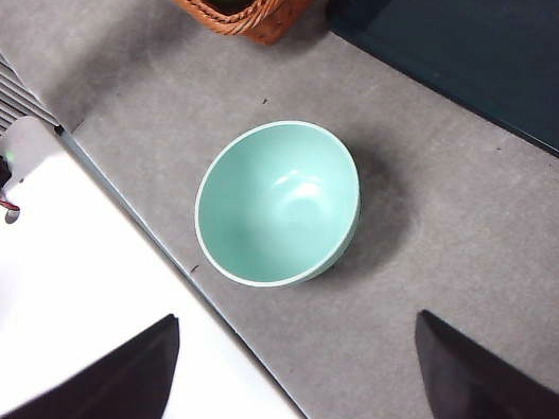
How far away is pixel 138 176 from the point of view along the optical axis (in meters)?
0.452

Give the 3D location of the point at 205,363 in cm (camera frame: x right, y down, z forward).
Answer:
(-5.6, 11.7, 36.5)

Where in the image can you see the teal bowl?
(278, 202)

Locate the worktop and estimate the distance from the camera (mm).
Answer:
(479, 267), 312 mm

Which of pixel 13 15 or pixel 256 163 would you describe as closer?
pixel 256 163

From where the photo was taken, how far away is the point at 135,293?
0.410 metres

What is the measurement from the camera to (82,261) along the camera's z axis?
44.3cm

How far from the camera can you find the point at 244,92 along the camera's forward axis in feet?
1.439

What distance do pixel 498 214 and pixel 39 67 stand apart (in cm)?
51.4

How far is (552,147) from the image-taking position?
0.314m

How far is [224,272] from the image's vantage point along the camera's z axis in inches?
12.27

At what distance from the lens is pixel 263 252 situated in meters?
0.362

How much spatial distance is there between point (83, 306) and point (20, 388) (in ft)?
0.288

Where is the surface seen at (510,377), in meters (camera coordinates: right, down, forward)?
(0.042, 0.031, 0.086)

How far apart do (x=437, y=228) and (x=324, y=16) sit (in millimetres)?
224

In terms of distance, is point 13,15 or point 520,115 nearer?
point 520,115

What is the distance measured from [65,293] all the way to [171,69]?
9.26 inches

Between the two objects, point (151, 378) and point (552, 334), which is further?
point (552, 334)

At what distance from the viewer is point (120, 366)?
0.094 meters
